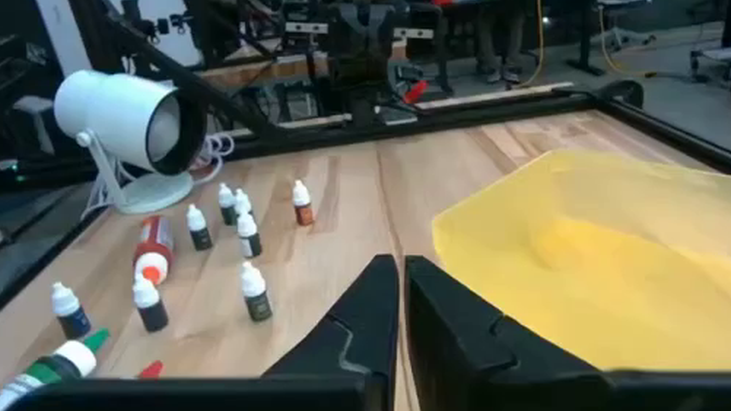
Would point (9,99) be more than 20 inches from the camera in this shot?
Options: Yes | No
Yes

Point (145,213) and point (563,47): how much farther off is the second one?
Options: 167 inches | 100 inches | 60 inches | 36 inches
167 inches

How far is point (79,18) beyond point (498,249) as seen from the camera?
Options: 6 inches | 10 inches
10 inches

